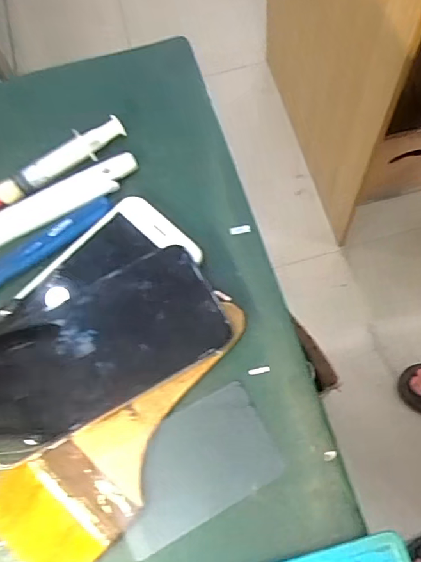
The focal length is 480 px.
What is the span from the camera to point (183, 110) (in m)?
0.343

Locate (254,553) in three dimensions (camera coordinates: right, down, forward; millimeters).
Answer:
(22, 136, 241)

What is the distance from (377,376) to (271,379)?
804mm

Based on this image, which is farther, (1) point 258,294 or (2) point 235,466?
(1) point 258,294

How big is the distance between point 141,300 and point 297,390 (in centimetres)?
10.1

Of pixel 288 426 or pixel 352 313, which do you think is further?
pixel 352 313

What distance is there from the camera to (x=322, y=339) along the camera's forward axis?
1033mm

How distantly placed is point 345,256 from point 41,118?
87.8 centimetres

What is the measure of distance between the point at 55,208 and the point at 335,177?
27.73 inches

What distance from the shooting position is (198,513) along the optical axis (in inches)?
9.72

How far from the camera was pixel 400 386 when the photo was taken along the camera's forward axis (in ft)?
3.133

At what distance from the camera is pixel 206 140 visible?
0.335 m

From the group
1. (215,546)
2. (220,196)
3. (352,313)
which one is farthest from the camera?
(352,313)

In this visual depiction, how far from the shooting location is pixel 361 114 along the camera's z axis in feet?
2.640

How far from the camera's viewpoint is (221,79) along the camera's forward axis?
1337 mm

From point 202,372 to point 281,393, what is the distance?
45mm

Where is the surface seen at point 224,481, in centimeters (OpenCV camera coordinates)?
(0.7, 10.4, 25.2)

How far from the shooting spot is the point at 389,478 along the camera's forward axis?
0.944m

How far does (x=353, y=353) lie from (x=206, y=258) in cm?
80.5

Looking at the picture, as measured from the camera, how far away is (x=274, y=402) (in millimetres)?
265

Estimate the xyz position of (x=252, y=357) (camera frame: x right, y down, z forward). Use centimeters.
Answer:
(2.4, 4.3, 27.4)

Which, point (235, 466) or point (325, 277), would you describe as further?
point (325, 277)

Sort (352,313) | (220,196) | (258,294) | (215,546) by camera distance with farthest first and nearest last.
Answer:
(352,313), (220,196), (258,294), (215,546)
